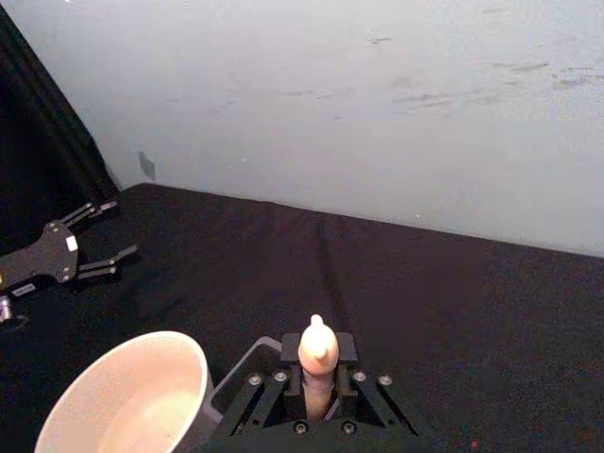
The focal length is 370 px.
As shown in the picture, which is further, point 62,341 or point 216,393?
point 62,341

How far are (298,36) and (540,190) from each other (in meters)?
0.290

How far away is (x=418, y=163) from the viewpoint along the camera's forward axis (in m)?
0.407

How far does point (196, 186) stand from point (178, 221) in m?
0.109

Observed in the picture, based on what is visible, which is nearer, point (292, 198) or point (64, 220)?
point (64, 220)

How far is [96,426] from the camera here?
1.000ft

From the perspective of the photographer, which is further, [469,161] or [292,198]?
[292,198]

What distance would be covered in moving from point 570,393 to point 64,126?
3.332 ft

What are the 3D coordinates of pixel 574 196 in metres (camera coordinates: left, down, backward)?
(-0.247, -0.027, -0.331)

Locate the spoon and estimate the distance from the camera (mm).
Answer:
(316,352), 136 mm

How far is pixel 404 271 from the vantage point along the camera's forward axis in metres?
0.397

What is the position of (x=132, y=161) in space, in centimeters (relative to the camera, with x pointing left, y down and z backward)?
(38.6, -15.0, -85.2)

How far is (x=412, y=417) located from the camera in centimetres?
11.6

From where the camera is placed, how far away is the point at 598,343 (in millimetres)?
277

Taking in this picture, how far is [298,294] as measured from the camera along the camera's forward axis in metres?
0.413

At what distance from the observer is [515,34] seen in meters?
0.286

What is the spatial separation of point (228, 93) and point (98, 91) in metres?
0.387

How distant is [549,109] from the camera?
11.92 inches
